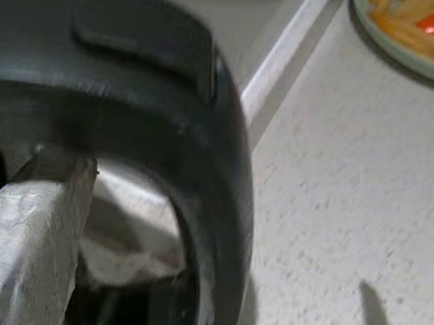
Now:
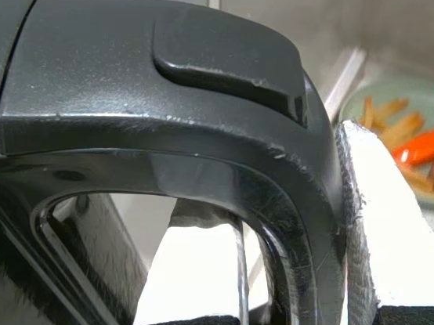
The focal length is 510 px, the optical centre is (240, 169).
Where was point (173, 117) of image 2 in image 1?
moved
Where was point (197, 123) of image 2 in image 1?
moved
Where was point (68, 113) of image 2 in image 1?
moved
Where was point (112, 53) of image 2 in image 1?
moved
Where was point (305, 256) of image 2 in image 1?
on the gripper
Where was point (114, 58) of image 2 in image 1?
moved
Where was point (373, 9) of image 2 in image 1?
out of view
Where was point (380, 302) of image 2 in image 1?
on the gripper
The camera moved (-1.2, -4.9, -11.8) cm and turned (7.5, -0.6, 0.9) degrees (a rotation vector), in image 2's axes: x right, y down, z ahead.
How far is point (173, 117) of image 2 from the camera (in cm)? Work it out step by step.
In image 1: it moved, so can't triangulate
Depth by eye: about 8.0 cm
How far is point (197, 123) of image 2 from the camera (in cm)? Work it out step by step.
In image 1: it moved, so can't triangulate
Depth by eye: about 8.0 cm
